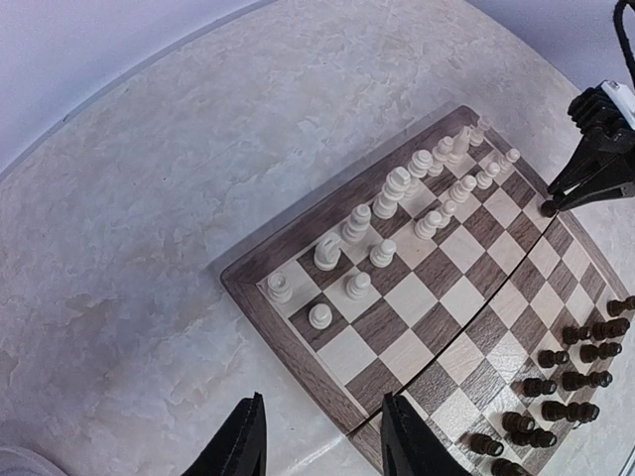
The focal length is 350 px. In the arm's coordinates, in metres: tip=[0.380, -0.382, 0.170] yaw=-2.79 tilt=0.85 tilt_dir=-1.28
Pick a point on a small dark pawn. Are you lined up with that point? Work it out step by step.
Small dark pawn: pixel (548, 357)
Spot straight below the gripper: (308, 393)
Gap right in the picture ~ 0.186 m
Gap up in the picture ~ 0.007 m
Picture right, in the arm's axes = (cos(yaw), sin(yaw)) = (cos(-2.79), sin(-2.79)) = (-0.939, -0.344)
Picture up, in the arm's axes = (-sin(yaw), cos(yaw)) = (0.344, -0.939)
Move = gap right * picture right + gap up * picture up = 0.186 * (-0.939, -0.344) + 0.007 * (0.344, -0.939) = (-0.172, -0.071) m
Goal = tip + move = (0.380, -0.382) + (-0.172, -0.071) = (0.208, -0.453) m
Distance to move = sqrt((-0.172)**2 + (-0.071)**2) = 0.186 m
Lined up (within 0.02 m)? 0.186 >= 0.02, so no
